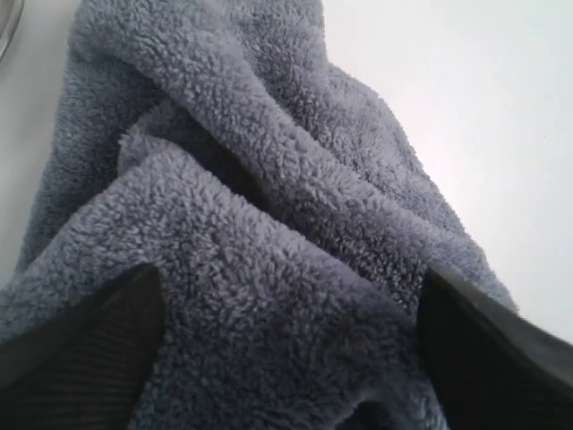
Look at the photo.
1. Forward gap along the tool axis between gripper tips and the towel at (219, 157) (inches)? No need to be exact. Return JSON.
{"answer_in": 2}
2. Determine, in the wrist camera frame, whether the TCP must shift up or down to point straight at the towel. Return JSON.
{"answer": "up"}
